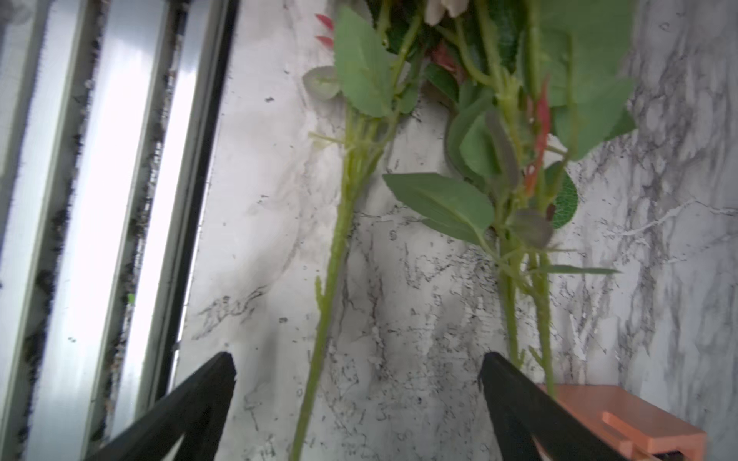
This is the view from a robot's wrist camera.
depth at the metal rail near (99, 200) (m) ... 0.12
distance from the spot at (599, 113) to the spot at (135, 331) (m) ... 0.24
further back: the spot at (221, 227) or the spot at (499, 36) ... spot at (221, 227)
the spot at (221, 227)–the spot at (391, 421) distance (m) ... 0.16
distance to the spot at (391, 421) minus distance to the spot at (179, 227) (m) ... 0.05
d(the spot at (499, 36), the metal rail near (99, 200)) (m) ... 0.19
